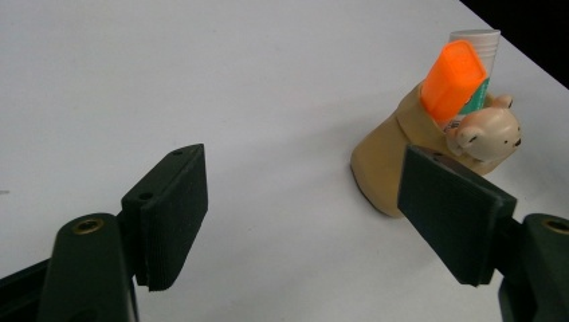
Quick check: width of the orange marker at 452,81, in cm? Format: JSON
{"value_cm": 2.4}
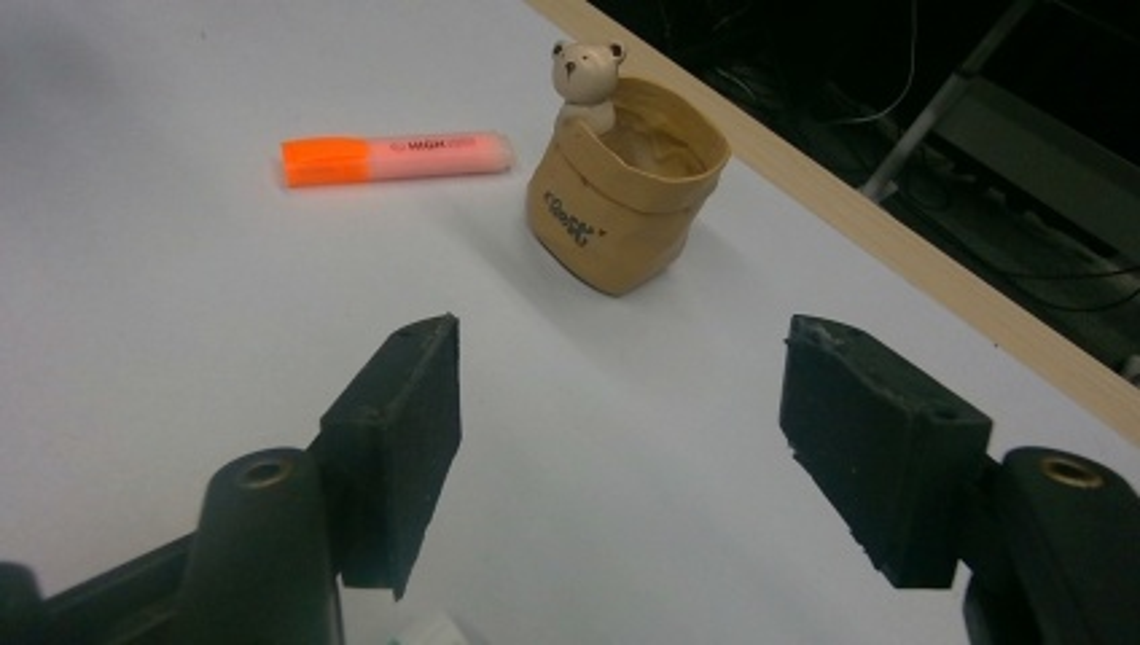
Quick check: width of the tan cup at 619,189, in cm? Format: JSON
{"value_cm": 7.3}
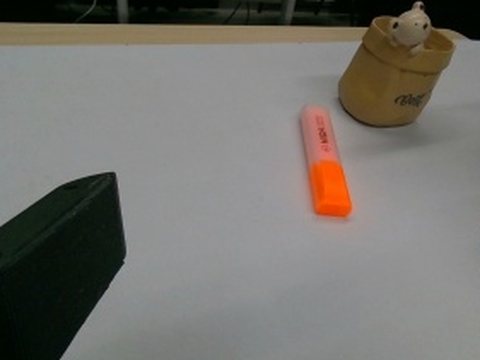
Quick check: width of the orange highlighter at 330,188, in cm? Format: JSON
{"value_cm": 2.5}
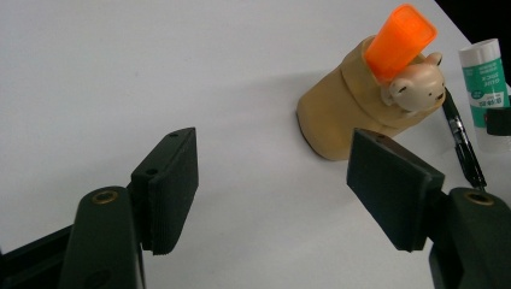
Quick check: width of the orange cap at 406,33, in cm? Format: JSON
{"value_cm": 2.3}
